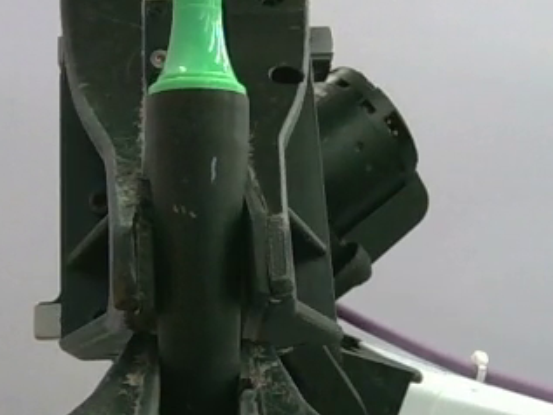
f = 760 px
Question: Which one is deeper in the image, the spot at column 241, row 396 or the spot at column 410, row 173?
Answer: the spot at column 410, row 173

Question: Which one is deeper in the image, the spot at column 91, row 342 or the spot at column 503, row 330?
Answer: the spot at column 503, row 330

Question: Depth to the spot at column 546, row 75, please.
Answer: 76.0 centimeters

Question: If I'm looking through this camera, how far away is the spot at column 374, row 16?
Answer: 76.4 centimeters

Question: The spot at column 49, row 389: more than 100 centimeters from the lens or not?
Answer: no

Question: What's the 3D distance the spot at column 374, row 16 to the spot at column 241, row 396?
Answer: 69.5 centimeters

